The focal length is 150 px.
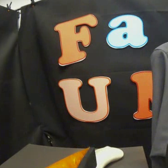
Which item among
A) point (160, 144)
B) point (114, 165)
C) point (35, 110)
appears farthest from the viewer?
point (35, 110)

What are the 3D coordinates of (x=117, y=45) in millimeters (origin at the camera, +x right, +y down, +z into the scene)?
(187, -261, 833)

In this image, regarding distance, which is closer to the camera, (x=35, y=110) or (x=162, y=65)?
(x=162, y=65)

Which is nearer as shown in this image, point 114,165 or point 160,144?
point 160,144

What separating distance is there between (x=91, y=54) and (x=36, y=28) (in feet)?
1.565

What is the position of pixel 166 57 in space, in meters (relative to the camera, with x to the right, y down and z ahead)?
(0.154, -0.061, 0.245)

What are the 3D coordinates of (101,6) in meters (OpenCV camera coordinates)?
(0.075, -0.566, 0.826)

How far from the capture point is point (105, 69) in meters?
0.882

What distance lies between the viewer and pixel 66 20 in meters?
0.892

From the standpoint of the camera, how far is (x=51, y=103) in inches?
42.21

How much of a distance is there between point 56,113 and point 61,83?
27.8 cm

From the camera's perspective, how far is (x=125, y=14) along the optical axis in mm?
791

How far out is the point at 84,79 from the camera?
93.5 centimetres

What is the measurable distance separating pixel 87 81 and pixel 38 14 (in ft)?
2.218

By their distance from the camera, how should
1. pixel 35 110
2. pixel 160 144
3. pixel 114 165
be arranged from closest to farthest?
1. pixel 160 144
2. pixel 114 165
3. pixel 35 110

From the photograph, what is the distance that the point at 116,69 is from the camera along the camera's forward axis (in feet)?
2.829

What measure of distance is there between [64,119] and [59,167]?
38.29 inches

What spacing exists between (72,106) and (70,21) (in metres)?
0.644

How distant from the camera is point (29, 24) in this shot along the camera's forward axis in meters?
0.945

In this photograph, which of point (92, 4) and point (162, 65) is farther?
point (92, 4)

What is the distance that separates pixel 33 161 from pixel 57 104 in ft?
1.833

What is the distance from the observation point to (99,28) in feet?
2.799

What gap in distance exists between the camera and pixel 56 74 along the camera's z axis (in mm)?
984
